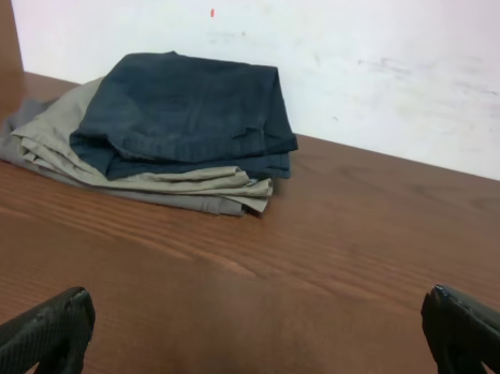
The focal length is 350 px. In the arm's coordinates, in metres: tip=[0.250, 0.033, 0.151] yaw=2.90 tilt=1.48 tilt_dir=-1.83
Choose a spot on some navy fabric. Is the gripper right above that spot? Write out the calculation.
Navy fabric: at (187, 113)
Going straight down, the gripper lands: below the image
Gap right in the image ≈ -0.073 m
Gap up in the image ≈ 0.349 m
Image right, in the arm's axes = (cos(yaw), sin(yaw)) = (cos(2.90), sin(2.90)) = (-0.971, 0.239)
Image up, in the arm's axes = (-sin(yaw), cos(yaw)) = (-0.239, -0.971)
Move = gap right × image right + gap up × image up = -0.073 × (-0.971, 0.239) + 0.349 × (-0.239, -0.971) = (-0.013, -0.356) m
Goal = tip + move = (0.250, 0.033) + (-0.013, -0.356) = (0.237, -0.323) m
Distance to move = √((-0.013)² + (-0.356)²) = 0.356 m
Lined up (within 0.02 m)? 0.356 ≥ 0.02, so no
